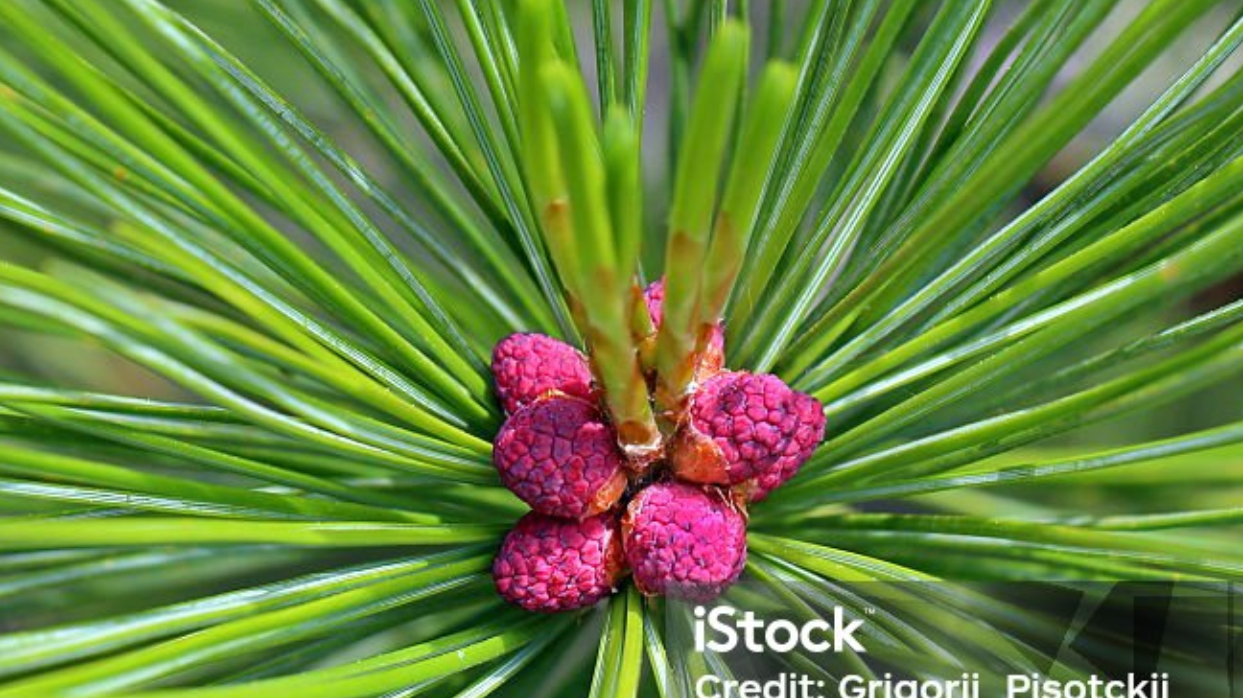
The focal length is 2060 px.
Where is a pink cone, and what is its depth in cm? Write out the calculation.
Pixel: (745, 432)
Opposite edges: (672, 449), (821, 415)
Size in the image = √((821 − 672)² + (449 − 415)²) = 153 px
Real size ≈ 1.3 cm
Distance = focal length × real size ÷ size in the image = 2060 × 1.3 ÷ 153 = 17.5 cm
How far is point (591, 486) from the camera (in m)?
0.175
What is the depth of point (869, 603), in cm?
17.6
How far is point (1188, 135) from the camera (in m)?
0.172
